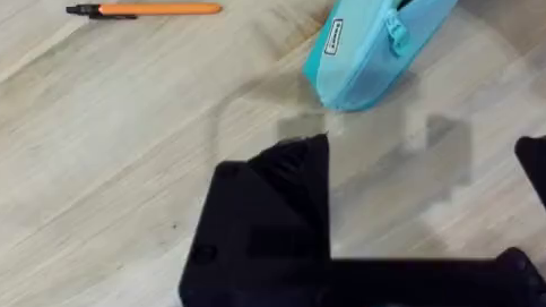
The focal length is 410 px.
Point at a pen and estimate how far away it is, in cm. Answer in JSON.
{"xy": [101, 10], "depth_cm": 39.2}
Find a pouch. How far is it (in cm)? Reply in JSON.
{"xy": [374, 35], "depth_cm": 31.5}
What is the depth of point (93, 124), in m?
0.402
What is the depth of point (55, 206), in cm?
40.2
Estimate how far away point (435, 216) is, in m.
0.412
